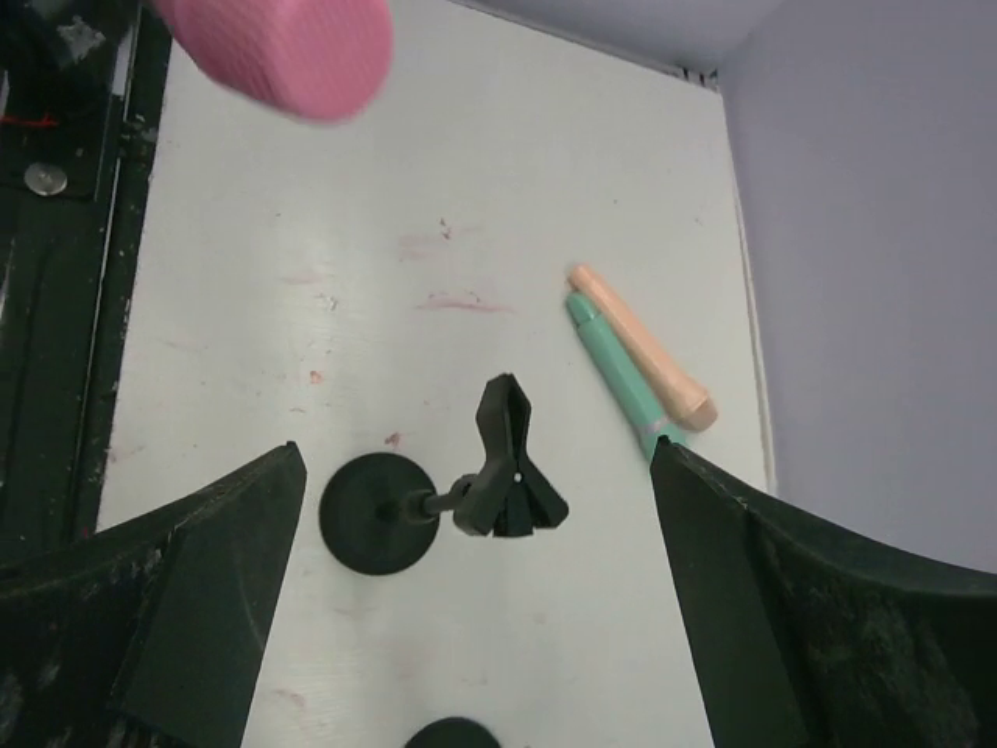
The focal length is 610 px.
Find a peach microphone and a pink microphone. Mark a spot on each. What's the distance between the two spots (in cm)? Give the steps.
Peach microphone: at (687, 401), depth ≈ 68.2 cm
Pink microphone: at (313, 58), depth ≈ 14.0 cm
Gap in the image plane ≈ 26.9 cm
Depth gap = 68.2 - 14.0 = 54.2 cm
Distance = sqrt(gap in the image plane^2 + depth gap^2) = sqrt(26.9^2 + 54.2^2) = 60.5 cm
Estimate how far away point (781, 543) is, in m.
0.09
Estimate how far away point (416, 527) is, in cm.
56.1
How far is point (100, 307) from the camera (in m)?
0.52
